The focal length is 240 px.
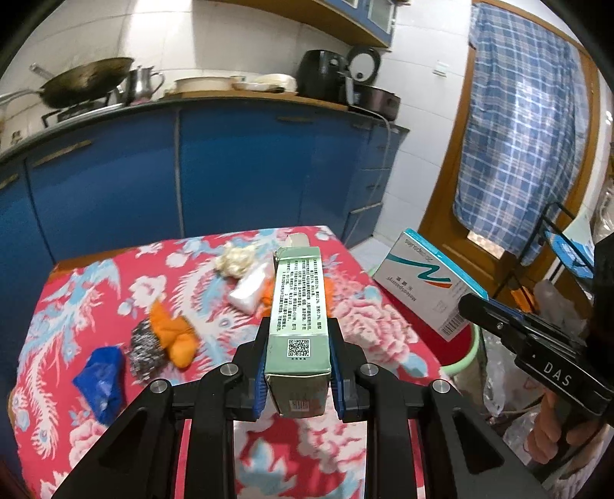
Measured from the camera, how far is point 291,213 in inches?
35.14

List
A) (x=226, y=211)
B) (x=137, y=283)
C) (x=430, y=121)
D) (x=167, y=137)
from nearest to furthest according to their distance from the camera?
(x=137, y=283) < (x=167, y=137) < (x=226, y=211) < (x=430, y=121)

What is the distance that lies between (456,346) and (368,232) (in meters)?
1.213

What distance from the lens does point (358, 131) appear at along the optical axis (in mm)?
888

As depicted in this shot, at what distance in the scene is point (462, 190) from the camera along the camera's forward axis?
104.0cm

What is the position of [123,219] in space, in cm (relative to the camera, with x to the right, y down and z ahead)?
(-42.9, -10.4, 44.6)

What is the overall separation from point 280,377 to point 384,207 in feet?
5.069

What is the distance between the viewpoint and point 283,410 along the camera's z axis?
0.104 metres

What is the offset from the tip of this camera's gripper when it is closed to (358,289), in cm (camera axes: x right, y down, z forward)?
(8.4, 0.5, 21.6)

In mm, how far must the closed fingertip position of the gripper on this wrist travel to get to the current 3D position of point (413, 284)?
100

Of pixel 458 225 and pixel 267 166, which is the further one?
pixel 458 225

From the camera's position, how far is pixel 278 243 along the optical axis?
408 millimetres

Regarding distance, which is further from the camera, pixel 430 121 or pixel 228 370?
pixel 430 121

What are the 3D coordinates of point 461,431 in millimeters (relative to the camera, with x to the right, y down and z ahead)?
(49, 52, 46)

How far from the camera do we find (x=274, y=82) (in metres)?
0.773

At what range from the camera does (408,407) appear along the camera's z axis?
6.4 cm

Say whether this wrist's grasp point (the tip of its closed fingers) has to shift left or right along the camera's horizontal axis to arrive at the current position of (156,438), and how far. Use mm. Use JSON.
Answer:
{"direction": "left", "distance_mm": 40}

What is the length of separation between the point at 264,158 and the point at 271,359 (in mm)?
680

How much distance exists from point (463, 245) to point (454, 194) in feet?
1.002

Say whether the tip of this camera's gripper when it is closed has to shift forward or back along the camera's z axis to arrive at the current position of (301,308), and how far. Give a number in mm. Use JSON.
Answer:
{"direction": "back", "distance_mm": 24}

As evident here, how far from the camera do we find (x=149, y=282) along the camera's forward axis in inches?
11.49

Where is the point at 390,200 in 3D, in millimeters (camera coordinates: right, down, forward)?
(569, -402, 1418)

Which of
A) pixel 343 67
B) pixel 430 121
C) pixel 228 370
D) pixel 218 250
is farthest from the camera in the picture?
pixel 430 121

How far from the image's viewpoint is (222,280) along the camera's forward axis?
321mm

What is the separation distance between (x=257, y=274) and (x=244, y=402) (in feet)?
0.740

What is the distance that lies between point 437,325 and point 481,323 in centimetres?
4.5

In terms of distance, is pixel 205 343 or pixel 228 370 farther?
pixel 205 343
